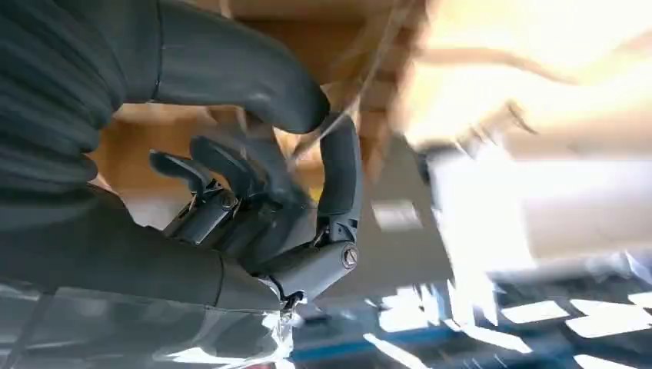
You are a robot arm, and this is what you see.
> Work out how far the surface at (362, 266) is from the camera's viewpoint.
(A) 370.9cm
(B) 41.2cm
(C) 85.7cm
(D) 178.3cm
(B) 41.2cm
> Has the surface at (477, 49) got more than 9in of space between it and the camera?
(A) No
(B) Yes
(B) Yes
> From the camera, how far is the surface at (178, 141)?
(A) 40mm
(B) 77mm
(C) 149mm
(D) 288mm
(D) 288mm
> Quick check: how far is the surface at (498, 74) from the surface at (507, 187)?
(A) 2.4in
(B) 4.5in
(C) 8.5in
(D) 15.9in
(C) 8.5in
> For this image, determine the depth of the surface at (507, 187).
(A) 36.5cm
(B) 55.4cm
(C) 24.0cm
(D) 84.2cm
(B) 55.4cm
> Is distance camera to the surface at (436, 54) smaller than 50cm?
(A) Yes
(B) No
(A) Yes
